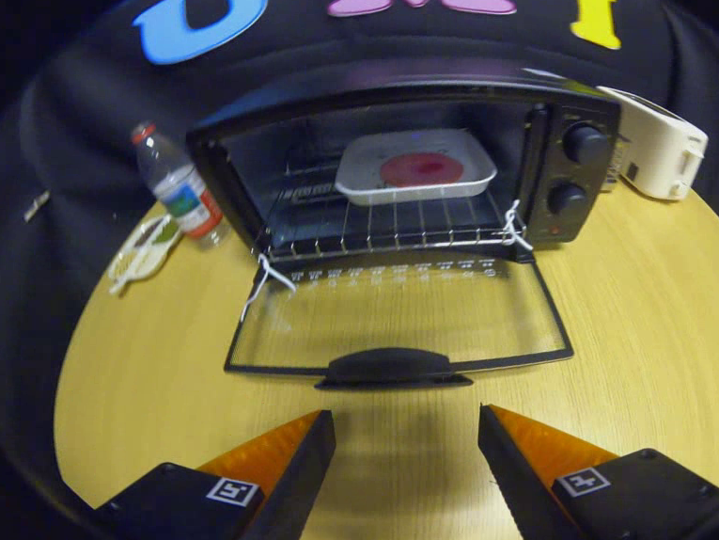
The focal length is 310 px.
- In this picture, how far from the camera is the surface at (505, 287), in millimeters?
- 258mm.
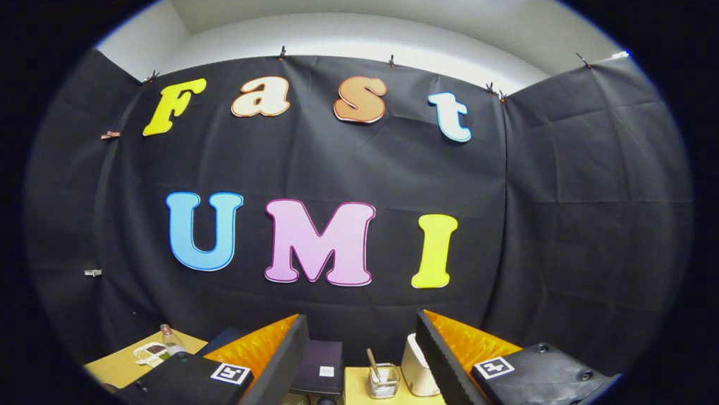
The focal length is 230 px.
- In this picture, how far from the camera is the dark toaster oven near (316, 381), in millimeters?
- 310mm.
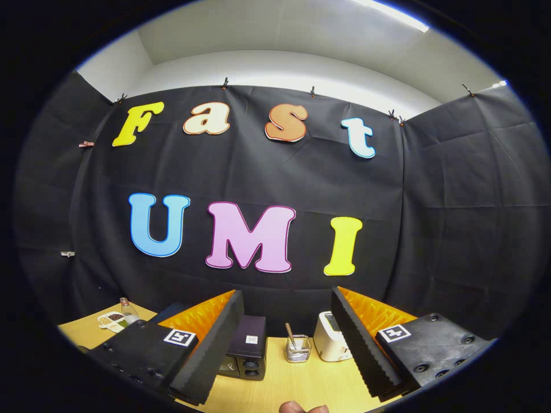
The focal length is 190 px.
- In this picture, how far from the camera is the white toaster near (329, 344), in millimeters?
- 403mm.
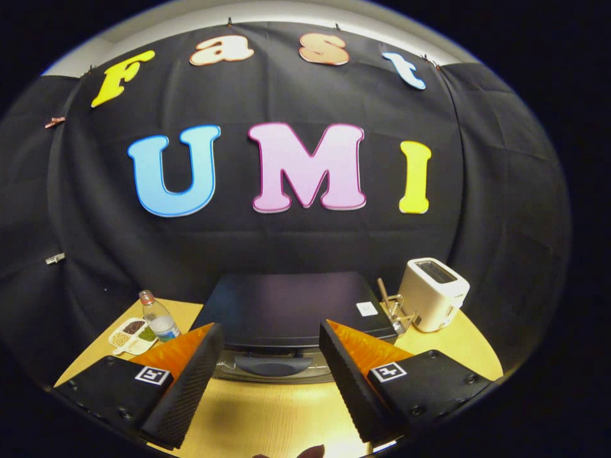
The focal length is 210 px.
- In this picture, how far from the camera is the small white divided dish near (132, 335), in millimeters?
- 363mm.
